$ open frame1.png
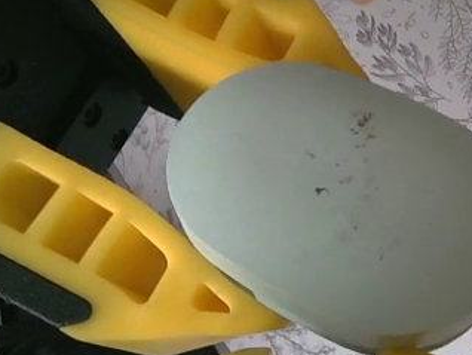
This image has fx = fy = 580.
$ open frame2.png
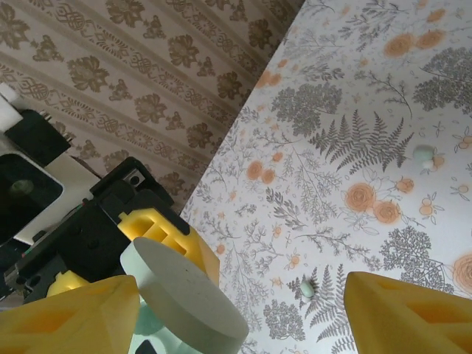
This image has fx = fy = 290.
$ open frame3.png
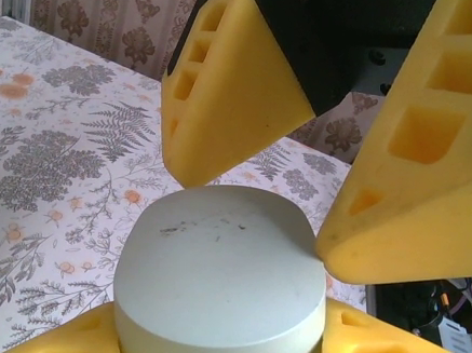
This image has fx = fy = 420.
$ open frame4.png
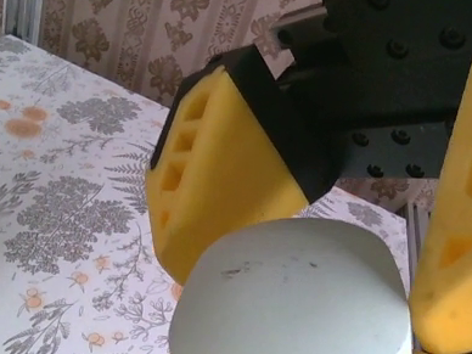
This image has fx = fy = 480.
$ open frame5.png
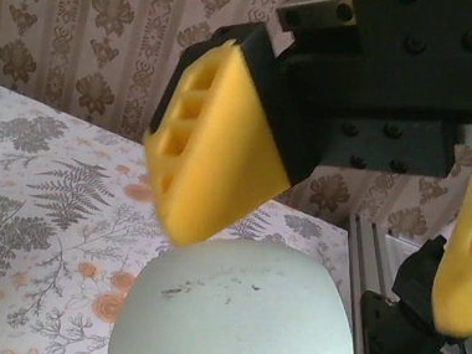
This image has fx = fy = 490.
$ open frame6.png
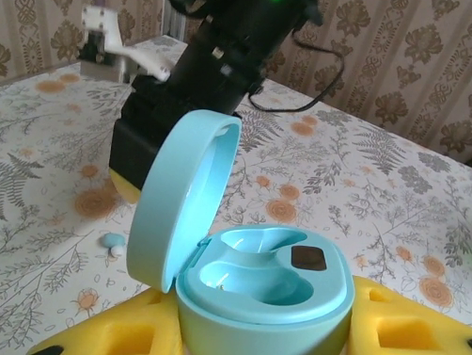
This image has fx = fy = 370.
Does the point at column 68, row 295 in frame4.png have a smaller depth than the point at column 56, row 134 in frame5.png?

Yes.

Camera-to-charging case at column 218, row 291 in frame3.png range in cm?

7.0 centimetres.

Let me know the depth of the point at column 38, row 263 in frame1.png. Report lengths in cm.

10.5 centimetres.

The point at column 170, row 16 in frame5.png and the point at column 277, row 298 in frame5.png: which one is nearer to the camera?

The point at column 277, row 298 in frame5.png.

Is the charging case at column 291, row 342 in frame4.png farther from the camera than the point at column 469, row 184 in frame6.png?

No.

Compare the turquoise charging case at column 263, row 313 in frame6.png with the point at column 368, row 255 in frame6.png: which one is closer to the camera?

The turquoise charging case at column 263, row 313 in frame6.png.

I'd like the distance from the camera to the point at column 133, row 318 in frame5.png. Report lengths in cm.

7.8 centimetres.

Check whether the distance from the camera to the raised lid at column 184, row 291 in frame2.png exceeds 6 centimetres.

Yes.

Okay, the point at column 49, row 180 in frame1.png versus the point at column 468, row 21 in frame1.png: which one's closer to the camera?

The point at column 49, row 180 in frame1.png.

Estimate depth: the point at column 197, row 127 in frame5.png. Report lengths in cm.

14.6 centimetres.

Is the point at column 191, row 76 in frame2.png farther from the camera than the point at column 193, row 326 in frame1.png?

Yes.

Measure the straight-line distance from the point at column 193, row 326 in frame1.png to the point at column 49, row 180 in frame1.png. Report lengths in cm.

3.7 centimetres.

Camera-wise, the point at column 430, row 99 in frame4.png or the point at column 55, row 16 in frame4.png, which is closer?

The point at column 430, row 99 in frame4.png.

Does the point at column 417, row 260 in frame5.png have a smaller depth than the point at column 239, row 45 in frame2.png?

Yes.

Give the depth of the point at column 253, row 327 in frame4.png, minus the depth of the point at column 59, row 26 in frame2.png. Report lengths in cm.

-42.4 centimetres.

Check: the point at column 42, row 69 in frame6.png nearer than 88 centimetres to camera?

Yes.

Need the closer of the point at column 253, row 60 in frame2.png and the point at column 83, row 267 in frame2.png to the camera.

The point at column 83, row 267 in frame2.png.

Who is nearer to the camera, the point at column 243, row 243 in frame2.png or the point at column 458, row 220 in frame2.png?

The point at column 458, row 220 in frame2.png.

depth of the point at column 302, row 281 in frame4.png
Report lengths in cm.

7.8 centimetres.

